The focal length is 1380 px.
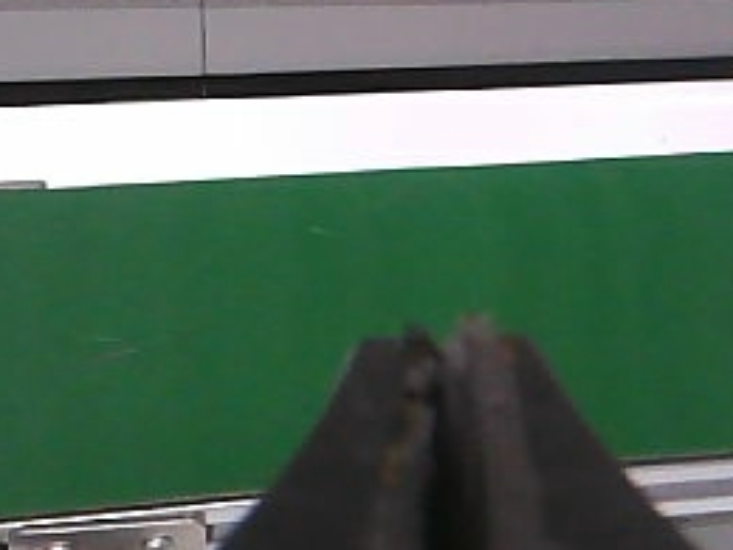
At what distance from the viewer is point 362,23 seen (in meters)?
0.66

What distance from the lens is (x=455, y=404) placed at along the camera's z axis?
0.365 ft

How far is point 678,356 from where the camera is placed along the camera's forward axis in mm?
418

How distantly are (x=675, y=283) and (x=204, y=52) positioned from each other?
305mm

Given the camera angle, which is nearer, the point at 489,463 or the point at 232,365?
the point at 489,463

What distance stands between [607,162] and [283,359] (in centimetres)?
15.7

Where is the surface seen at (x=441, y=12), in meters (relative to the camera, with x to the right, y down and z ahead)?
(0.036, -0.127, 0.663)

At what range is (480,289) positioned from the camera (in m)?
0.45

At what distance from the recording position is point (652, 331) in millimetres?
427

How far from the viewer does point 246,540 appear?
0.280 feet

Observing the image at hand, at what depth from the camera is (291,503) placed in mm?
90

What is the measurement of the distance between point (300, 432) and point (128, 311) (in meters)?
0.07

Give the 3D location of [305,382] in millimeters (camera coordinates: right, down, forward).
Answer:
(-17, 31, 410)

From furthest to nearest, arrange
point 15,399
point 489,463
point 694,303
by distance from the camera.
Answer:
1. point 694,303
2. point 15,399
3. point 489,463

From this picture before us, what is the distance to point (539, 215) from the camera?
47.7 cm

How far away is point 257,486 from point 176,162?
10.91 inches

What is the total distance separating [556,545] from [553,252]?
0.38 metres

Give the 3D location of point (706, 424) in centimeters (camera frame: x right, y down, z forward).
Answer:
(9.6, 4.2, 39.5)

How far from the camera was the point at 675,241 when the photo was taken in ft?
1.52

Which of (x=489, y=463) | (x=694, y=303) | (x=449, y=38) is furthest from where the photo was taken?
(x=449, y=38)

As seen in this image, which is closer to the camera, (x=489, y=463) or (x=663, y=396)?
(x=489, y=463)

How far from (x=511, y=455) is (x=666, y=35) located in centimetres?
62.1
